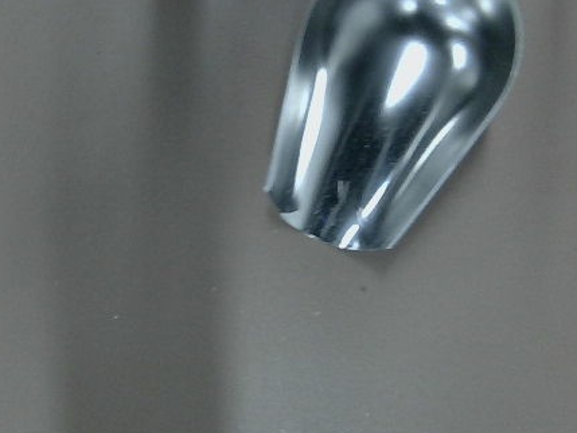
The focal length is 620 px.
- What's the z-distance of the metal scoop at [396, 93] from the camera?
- 288 mm.
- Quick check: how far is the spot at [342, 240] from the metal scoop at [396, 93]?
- 75 mm.
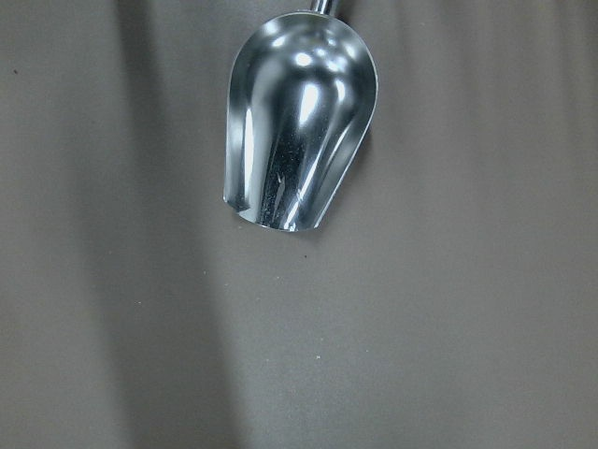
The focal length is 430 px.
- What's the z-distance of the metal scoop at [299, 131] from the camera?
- 290 mm.
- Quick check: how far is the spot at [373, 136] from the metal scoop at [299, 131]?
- 65 mm.
